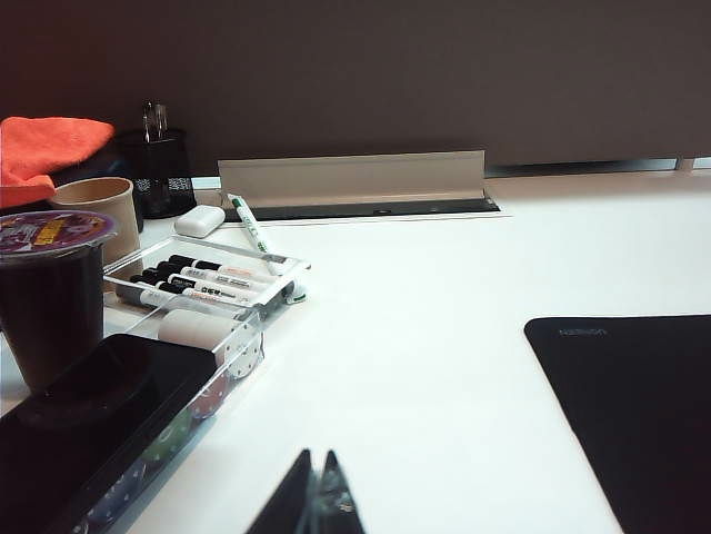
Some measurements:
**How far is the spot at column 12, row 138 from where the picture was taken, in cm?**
55.6cm.

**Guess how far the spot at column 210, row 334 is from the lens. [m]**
0.347m.

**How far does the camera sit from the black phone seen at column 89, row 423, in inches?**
9.9in.

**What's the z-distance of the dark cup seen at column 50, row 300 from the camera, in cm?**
30.4cm.

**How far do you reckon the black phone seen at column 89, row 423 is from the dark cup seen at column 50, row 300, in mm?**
94mm.

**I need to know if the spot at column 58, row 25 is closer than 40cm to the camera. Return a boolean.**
False

